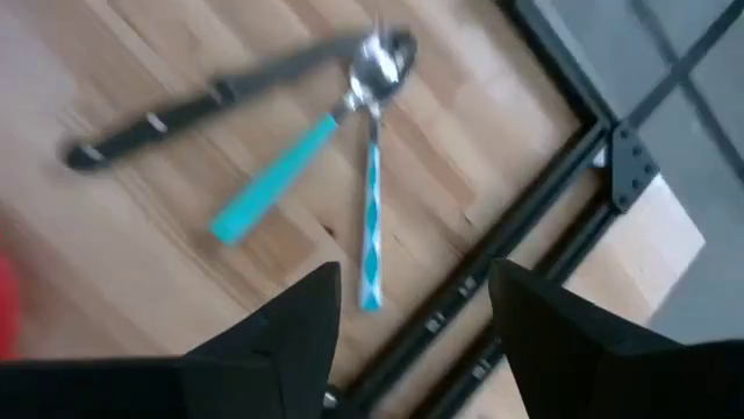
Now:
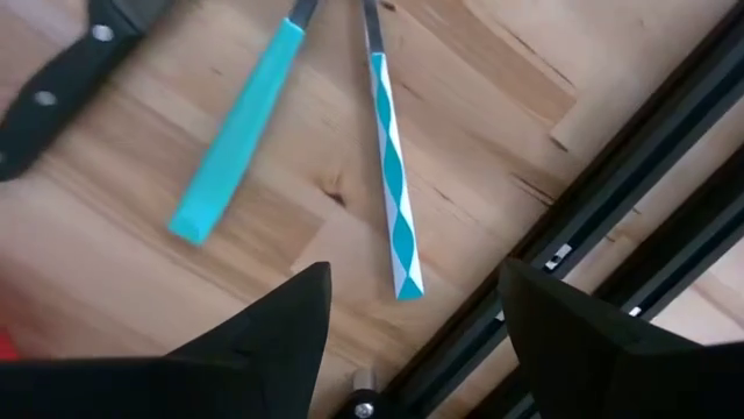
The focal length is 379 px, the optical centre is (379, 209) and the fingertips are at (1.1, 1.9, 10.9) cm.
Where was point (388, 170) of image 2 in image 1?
[369, 216]
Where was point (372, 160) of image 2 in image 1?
[359, 208]
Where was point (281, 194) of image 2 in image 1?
[292, 223]
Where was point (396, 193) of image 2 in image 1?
[371, 232]
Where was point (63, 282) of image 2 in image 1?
[82, 265]
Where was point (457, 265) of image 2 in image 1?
[402, 292]
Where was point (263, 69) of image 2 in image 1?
[308, 138]
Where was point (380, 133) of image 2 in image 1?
[367, 191]
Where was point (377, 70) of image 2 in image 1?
[372, 154]
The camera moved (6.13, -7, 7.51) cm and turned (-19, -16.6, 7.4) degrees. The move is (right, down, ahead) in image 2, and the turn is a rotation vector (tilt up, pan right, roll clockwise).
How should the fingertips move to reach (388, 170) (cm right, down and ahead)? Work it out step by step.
In image 1: (369, 216)
Lens distortion: small
Corrected for the turn = (369, 216) rotated by (19, 16.6, -7.4) degrees = (477, 77)
Disparity in y = 77 - 170 = -93 px
Pixels from centre = 77 - 209 = -132 px
Depth = (focal length * move down - pixels from centre * move ahead) / disparity = (379 * (-7) - (-132) * 7.51) / (-93) = (-2653 - (-991.32)) / (-93) = -1661.68 / (-93) = 17.9 cm
Right of the camera = (x - centre x) * depth / focal length = (388 - 379) * 17.9 / 379 = 0.4 cm
Down from the camera = (y - centre y) * depth / focal length = (170 - 209) * 17.9 / 379 = -1.8 cm
Offset = (right, down, depth) - fingertips = (0.4, -1.8, 17.9) - (1.1, 1.9, 10.9) = (-0.7, -3.7, 7.0) cm
Would closing now pinch that exact spot? no
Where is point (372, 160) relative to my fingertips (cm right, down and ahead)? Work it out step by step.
In image 1: (359, 208)
Lens distortion: small
Corrected for the turn = (359, 208) rotated by (19, 16.6, -7.4) degrees = (465, 70)
Disparity in x = 465 - 372 = 93 px
Pixels from centre = 465 - 379 = 86 px
Depth = (focal length * move right - pixels from centre * move ahead) / disparity = (379 * 6.13 - 86 * 7.51) / 93 = (2323.27 - 645.86) / 93 = 1677.41 / 93 = 18.0 cm
Right of the camera = (x - centre x) * depth / focal length = (372 - 379) * 18.0 / 379 = -0.3 cm
Down from the camera = (y - centre y) * depth / focal length = (160 - 209) * 18.0 / 379 = -2.3 cm
Offset = (right, down, depth) - fingertips = (-0.3, -2.3, 18.0) - (1.1, 1.9, 10.9) = (-1.4, -4.2, 7.1) cm
Would closing now pinch that exact spot? no
